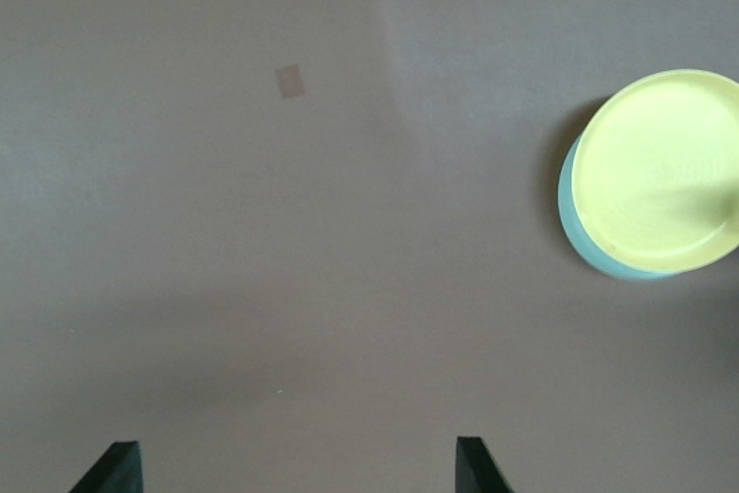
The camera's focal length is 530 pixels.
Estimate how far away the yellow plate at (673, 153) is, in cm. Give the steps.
Physical span ~ 18.6 cm
Edges: (670, 72), (670, 271)
Apparent span = 271 - 72 = 199 px
Distance = focal length * physical span / apparent span = 530 * 18.6 / 199 = 49.5 cm
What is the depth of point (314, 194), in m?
0.533
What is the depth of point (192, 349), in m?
0.555
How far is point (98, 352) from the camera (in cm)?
55.7
